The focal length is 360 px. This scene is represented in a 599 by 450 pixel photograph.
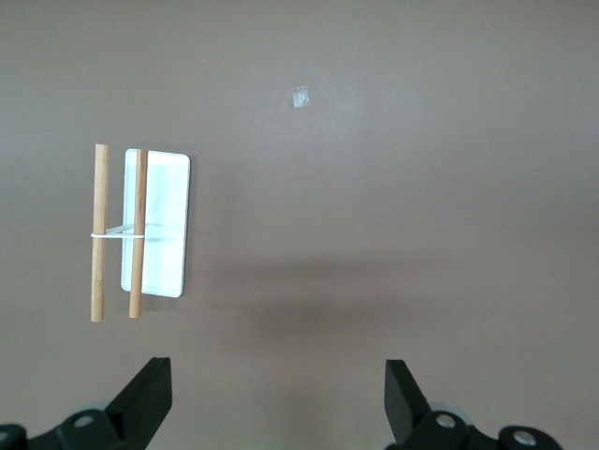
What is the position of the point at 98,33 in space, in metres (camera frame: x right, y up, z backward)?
(-0.323, 0.310, -0.570)

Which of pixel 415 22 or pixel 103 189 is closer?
pixel 103 189

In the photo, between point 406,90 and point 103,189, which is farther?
point 406,90

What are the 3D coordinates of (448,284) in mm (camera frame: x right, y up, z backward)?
(238, -90, -588)

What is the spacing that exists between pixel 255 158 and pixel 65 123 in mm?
324

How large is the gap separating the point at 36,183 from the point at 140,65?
0.269m

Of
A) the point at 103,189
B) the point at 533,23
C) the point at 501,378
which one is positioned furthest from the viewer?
the point at 501,378

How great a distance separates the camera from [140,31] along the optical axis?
1.854 ft

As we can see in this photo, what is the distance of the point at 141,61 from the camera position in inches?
22.49

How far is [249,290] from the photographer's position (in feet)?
2.007

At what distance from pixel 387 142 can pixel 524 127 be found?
20.8 cm

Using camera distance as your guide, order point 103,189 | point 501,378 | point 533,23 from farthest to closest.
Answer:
point 501,378 > point 533,23 > point 103,189

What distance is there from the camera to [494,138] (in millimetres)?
551

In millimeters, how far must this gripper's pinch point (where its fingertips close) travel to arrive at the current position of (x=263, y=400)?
536

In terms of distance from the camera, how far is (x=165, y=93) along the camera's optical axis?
22.67 inches

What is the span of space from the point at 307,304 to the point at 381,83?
1.211ft

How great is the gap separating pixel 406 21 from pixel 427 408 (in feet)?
1.876

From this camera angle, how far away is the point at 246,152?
58.0cm

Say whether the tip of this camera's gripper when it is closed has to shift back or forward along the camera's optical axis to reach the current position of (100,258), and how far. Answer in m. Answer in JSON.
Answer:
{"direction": "forward", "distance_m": 0.319}

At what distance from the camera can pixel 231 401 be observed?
2.113ft

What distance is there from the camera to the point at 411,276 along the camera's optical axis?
1.935 feet

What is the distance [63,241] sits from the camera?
0.622 metres

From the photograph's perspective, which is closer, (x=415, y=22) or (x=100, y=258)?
(x=100, y=258)

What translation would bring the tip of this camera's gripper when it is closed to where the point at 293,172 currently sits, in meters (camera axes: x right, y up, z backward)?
(-0.004, 0.153, -0.415)

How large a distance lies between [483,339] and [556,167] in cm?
29.5

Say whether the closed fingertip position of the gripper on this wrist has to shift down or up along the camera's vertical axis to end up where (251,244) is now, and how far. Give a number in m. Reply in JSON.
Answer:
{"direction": "up", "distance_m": 0.037}

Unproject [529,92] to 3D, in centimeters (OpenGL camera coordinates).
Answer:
(34.0, 20.5, -53.9)
